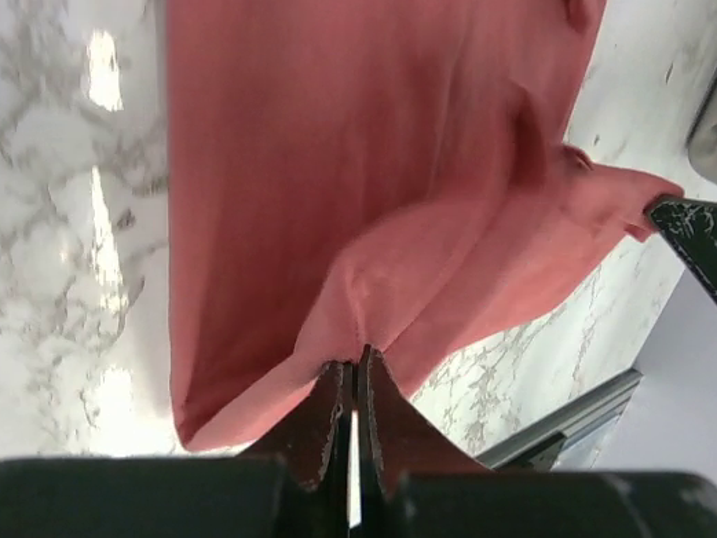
the spot at pixel 324,189 observed depth: 22.2 cm
the spot at pixel 90,361 depth estimate: 20.4 cm
distant one of the spot at pixel 50,230, the spot at pixel 233,465: the spot at pixel 50,230
